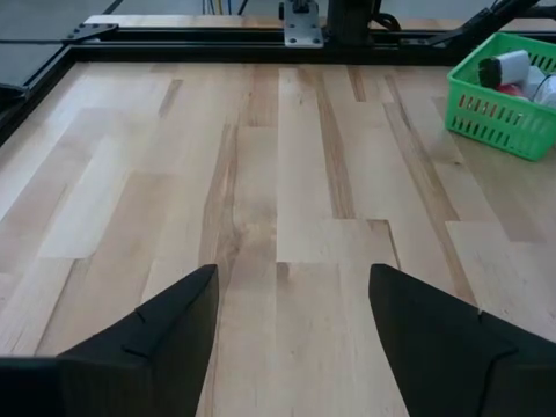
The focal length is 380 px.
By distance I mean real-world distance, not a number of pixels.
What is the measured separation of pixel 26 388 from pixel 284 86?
45.0 centimetres

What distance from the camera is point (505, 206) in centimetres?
31.4

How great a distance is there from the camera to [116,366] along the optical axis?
47 mm

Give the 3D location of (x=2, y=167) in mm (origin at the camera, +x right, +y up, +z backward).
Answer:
(-253, 38, -332)

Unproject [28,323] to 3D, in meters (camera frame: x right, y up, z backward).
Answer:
(-0.156, -0.072, -0.226)

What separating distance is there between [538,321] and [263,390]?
0.178 m

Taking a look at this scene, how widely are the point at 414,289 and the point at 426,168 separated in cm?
28.5

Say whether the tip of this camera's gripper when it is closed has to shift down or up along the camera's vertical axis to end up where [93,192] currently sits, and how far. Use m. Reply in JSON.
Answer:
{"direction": "up", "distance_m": 0.033}

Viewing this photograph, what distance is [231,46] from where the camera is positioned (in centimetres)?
48.7

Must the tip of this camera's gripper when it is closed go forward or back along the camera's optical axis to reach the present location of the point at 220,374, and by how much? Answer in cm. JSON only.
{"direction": "forward", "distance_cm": 10.0}

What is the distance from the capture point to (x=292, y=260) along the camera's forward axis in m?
0.269

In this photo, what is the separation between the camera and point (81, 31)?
50.8 centimetres

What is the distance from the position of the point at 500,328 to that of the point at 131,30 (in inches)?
22.89

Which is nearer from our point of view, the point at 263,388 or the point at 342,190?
the point at 263,388

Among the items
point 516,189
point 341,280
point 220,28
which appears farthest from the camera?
point 220,28

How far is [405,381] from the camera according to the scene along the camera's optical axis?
0.087 meters

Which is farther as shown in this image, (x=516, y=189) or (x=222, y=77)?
(x=222, y=77)

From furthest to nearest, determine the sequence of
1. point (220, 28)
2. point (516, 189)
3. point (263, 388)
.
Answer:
point (220, 28) → point (516, 189) → point (263, 388)

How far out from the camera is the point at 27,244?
270mm

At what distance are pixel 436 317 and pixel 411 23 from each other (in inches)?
23.82

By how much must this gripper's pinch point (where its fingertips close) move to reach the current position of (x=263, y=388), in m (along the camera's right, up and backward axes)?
(-0.014, -0.079, -0.096)

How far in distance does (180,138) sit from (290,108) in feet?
0.413

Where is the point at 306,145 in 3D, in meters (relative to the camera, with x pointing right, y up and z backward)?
(0.027, 0.061, -0.368)

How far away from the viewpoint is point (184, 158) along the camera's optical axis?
34.8 centimetres

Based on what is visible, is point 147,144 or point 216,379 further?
point 147,144

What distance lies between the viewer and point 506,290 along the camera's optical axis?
25.6 centimetres

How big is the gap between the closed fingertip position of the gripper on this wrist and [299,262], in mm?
159
